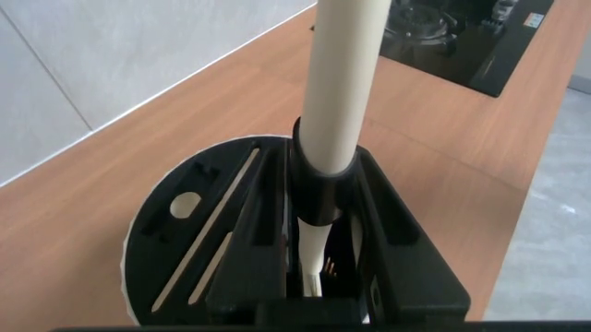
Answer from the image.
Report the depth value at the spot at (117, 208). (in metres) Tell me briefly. Looks like 0.372 m.
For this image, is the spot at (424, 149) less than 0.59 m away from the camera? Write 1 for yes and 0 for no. 1
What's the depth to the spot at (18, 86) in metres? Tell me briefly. Roughly 0.400 m from the viewpoint.
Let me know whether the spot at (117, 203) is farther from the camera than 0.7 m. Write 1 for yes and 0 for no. 0
